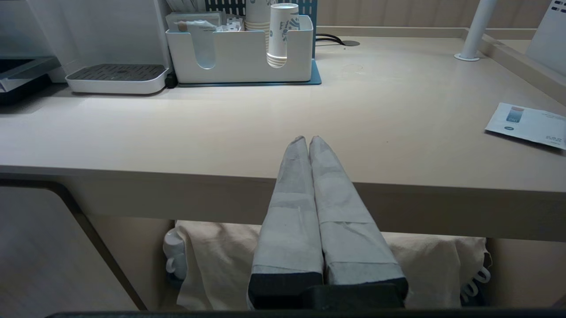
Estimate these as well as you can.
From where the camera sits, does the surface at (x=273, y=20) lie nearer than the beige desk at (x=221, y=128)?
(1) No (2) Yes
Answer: (1)
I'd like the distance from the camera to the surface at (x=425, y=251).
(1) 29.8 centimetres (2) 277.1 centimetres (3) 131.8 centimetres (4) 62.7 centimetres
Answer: (4)
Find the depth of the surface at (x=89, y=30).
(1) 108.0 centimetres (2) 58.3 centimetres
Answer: (2)
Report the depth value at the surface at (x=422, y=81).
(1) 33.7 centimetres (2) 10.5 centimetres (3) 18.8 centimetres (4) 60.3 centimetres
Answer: (4)
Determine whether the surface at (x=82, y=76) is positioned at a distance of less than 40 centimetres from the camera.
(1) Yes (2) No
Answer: (2)
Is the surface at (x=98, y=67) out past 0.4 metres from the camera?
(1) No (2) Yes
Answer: (2)
